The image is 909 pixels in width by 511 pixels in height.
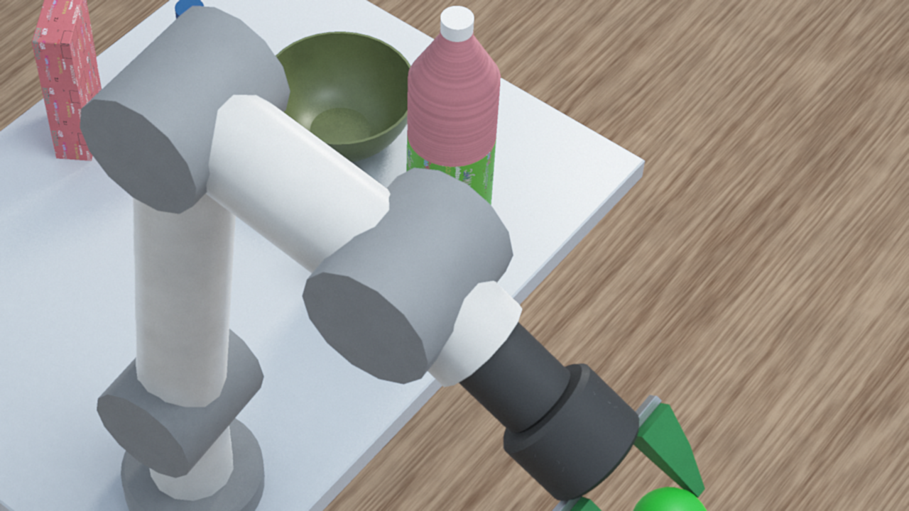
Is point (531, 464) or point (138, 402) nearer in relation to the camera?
point (531, 464)

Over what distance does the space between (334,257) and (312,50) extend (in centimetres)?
82.8

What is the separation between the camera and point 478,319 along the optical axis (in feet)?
3.908

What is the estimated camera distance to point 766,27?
300.5 cm

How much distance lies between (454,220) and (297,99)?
820 mm

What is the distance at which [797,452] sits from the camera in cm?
248.6

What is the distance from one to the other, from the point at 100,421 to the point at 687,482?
686 millimetres

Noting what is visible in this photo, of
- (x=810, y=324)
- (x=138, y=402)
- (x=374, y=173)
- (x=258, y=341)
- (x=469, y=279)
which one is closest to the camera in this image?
(x=469, y=279)

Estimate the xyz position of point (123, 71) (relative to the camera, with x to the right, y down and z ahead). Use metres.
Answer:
(-0.224, -0.124, 1.219)

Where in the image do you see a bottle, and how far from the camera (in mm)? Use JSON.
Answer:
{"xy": [454, 106], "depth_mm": 1678}

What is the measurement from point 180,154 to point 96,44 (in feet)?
5.927

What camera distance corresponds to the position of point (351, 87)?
1.994 meters

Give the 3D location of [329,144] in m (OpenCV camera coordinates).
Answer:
(-0.129, -0.115, 1.865)

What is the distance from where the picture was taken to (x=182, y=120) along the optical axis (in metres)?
1.192

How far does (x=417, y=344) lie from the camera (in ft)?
3.815

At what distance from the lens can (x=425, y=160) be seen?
1.745 m

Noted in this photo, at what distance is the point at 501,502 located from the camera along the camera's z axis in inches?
95.32

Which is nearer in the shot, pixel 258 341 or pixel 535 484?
pixel 258 341
